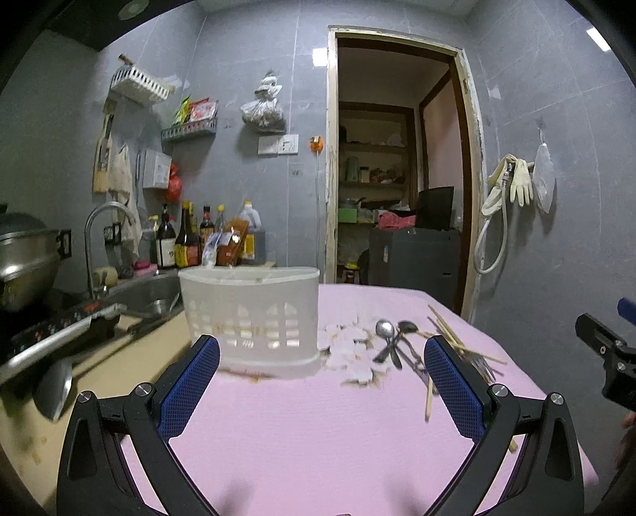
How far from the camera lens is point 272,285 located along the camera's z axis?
0.251 meters

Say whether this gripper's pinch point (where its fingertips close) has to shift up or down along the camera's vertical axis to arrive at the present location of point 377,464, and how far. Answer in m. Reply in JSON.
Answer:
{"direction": "down", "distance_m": 0.126}

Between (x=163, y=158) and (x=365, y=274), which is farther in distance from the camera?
(x=365, y=274)

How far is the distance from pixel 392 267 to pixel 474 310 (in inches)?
20.39

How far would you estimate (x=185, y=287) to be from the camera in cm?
26.8

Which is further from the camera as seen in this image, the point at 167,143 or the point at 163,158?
the point at 167,143

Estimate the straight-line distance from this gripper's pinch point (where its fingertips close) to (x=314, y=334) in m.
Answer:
0.160

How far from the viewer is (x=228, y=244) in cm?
84.6

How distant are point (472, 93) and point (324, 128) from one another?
79.3cm

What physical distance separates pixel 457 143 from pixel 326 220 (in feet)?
3.638

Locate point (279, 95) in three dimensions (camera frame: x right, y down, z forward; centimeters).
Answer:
(-17.2, -74.0, 85.1)

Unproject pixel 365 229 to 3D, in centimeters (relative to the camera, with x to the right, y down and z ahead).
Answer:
(42.5, -35.0, 218.0)

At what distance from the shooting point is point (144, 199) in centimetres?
76.5

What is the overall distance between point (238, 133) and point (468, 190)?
109.3 cm

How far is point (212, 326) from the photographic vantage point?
0.266 m

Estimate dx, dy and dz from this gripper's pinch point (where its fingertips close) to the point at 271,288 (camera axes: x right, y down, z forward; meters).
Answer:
(-0.050, -0.013, 0.121)

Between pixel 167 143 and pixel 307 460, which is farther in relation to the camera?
pixel 167 143

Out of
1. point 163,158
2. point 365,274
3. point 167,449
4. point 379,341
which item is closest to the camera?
point 167,449

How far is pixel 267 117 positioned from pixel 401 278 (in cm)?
107.7

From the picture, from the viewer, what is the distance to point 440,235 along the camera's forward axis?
1307mm

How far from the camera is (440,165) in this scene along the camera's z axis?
1.576m

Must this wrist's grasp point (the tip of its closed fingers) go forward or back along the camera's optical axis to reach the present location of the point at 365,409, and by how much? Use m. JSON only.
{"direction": "forward", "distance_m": 0.088}

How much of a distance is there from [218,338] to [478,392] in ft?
0.901

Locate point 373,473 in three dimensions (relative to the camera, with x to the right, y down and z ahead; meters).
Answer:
(0.043, 0.163, 0.138)

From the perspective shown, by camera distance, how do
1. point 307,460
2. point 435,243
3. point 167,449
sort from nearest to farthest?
point 167,449 → point 307,460 → point 435,243

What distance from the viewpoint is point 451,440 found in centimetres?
15.9

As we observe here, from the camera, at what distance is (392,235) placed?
1.308 m
